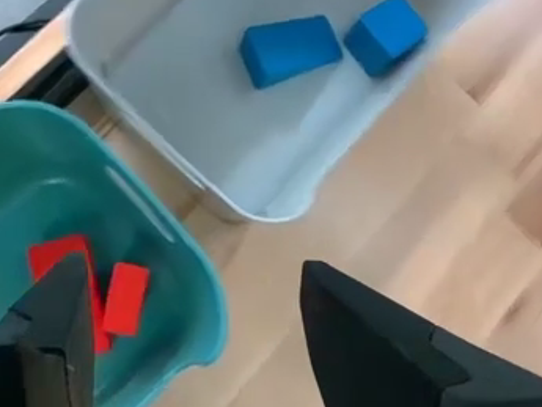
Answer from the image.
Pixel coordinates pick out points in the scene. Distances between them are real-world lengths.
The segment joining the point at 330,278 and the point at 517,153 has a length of 11.4 inches.
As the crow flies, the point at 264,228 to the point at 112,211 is 3.5 inches.
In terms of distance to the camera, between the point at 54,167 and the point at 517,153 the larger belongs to the point at 517,153.
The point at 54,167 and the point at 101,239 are 1.9 inches apart.
